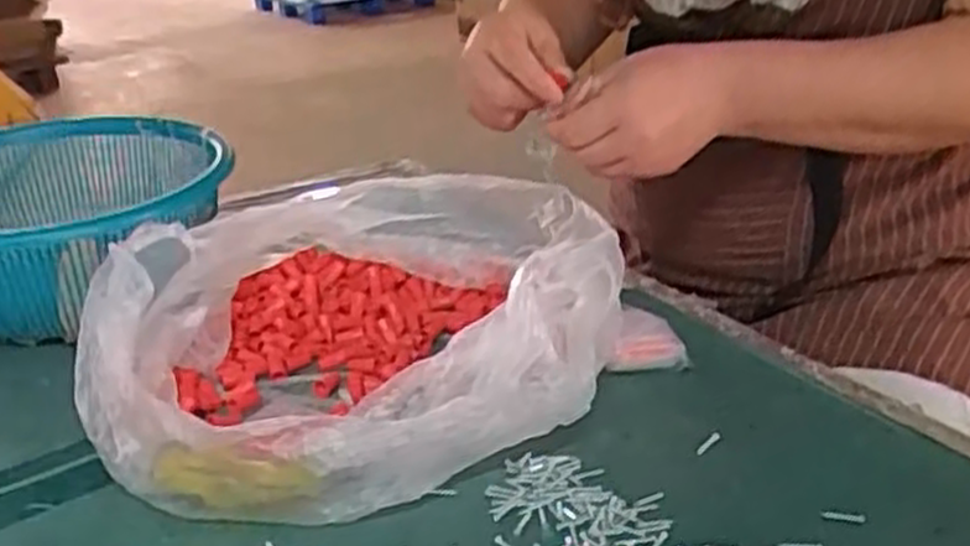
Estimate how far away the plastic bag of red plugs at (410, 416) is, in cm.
64.7
